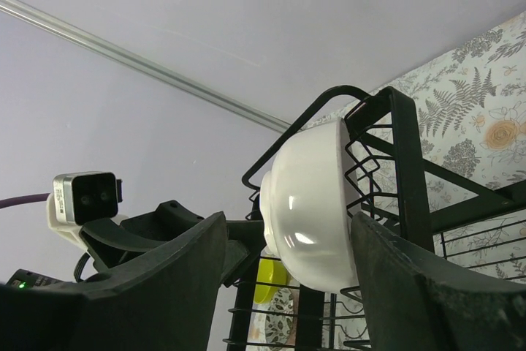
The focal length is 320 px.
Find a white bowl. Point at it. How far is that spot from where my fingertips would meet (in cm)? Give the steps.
Where the fingertips would meet: pixel (288, 218), depth ≈ 14.9 cm
White bowl: pixel (307, 191), depth ≈ 15.4 cm
Ahead = object depth − fingertip depth = 15.4 − 14.9 = 0.5 cm
Right of the fingertips ≈ 0.9 cm
Down from the fingertips ≈ -1.2 cm
Straight-line distance = √(ahead² + right² + down²) = √(0.5² + 0.9² + (-1.2)²) = 1.6 cm
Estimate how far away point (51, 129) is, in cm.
73.0
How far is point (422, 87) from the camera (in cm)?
55.2
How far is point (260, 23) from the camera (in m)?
0.587
